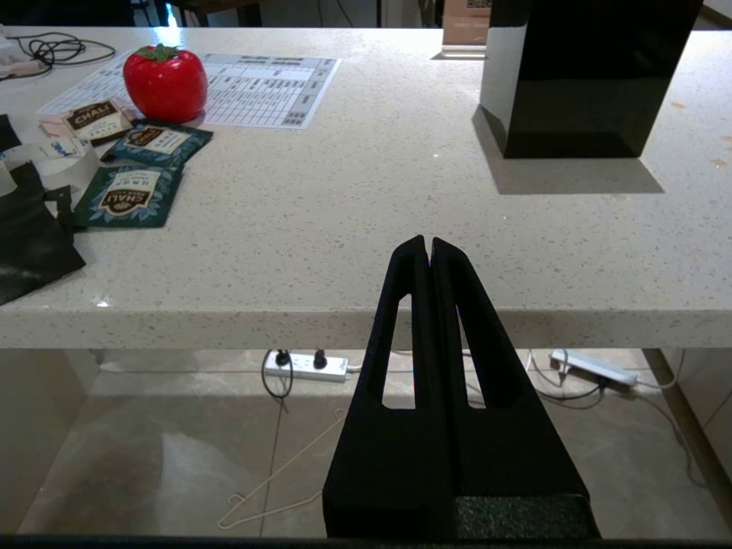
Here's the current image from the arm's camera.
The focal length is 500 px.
From the viewpoint, point <10, 444> is farther than point <577, 275> by approximately 0.753 m.
The distance separating point <635, 524> and point <10, 444> is roughly 1.364 m.
The vector from point <4, 489> to point <608, 507> has a length of 1.307 m.
